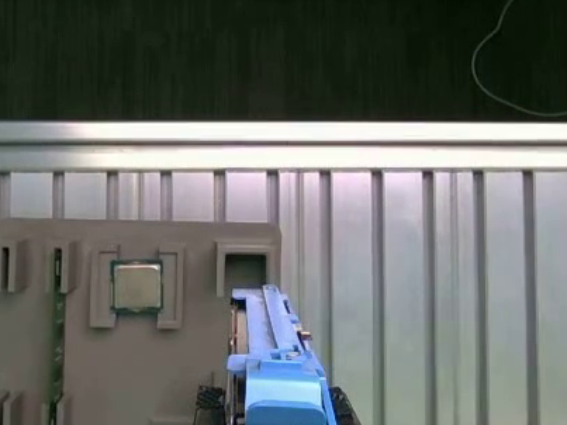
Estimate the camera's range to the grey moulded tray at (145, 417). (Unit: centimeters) The depth is 40.3 cm.
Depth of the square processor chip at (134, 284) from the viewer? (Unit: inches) 15.2 in.
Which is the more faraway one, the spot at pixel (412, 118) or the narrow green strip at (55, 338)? That would be the spot at pixel (412, 118).
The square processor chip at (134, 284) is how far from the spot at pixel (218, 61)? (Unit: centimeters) Approximately 90.9 cm.
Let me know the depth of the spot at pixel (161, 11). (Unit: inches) Approximately 46.9 in.
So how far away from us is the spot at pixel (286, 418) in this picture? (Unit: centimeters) Its depth is about 12.0 cm.
